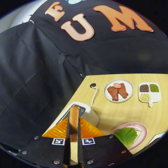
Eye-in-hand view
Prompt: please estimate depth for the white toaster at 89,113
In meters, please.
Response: 0.268 m.

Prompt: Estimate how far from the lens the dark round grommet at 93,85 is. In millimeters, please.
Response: 638 mm.

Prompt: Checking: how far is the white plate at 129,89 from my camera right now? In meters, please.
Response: 0.430 m.

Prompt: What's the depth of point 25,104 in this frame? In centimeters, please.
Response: 58.8 cm.

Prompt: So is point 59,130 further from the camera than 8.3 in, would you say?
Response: No.

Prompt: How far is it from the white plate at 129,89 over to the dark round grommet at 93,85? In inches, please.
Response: 11.7 in.

